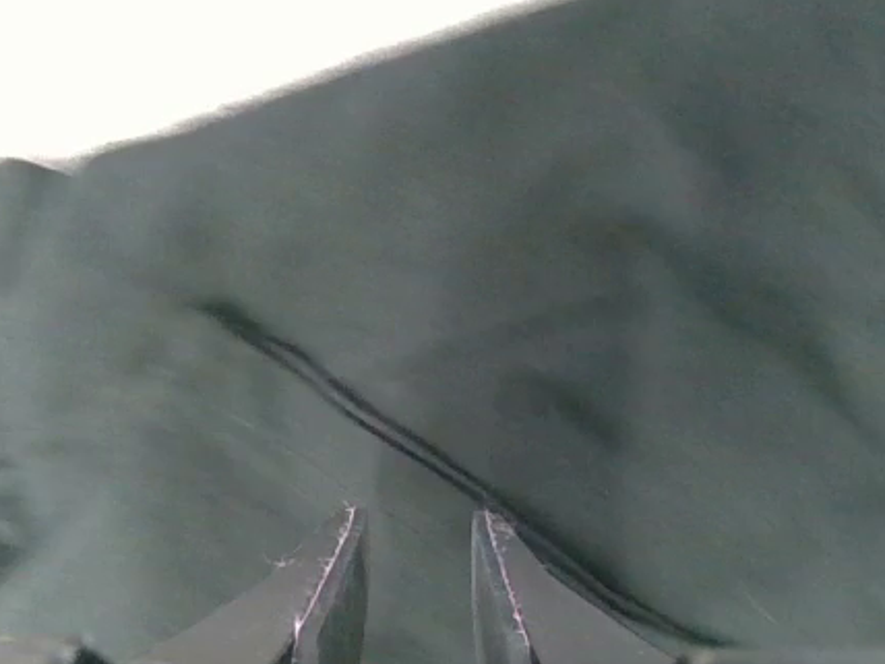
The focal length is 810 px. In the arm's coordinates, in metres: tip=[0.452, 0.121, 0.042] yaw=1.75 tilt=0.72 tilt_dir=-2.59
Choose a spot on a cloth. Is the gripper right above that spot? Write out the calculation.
Cloth: at (664, 243)
Going straight down, the gripper lands at: (445, 502)
Offset right in the image ≈ 0.040 m
Offset up in the image ≈ 0.052 m
Image right, in the arm's axes = (cos(yaw), sin(yaw)) = (cos(1.75), sin(1.75)) = (-0.178, 0.984)
Image up, in the arm's axes = (-sin(yaw), cos(yaw)) = (-0.984, -0.178)
Move = offset right · image right + offset up · image up = 0.040 · (-0.178, 0.984) + 0.052 · (-0.984, -0.178) = (-0.058, 0.030) m
Goal = tip + move = (0.452, 0.121) + (-0.058, 0.030) = (0.394, 0.151) m
Distance to move = √((-0.058)² + 0.030²) = 0.065 m
Lined up (within 0.02 m)? 0.065 ≥ 0.02, so no
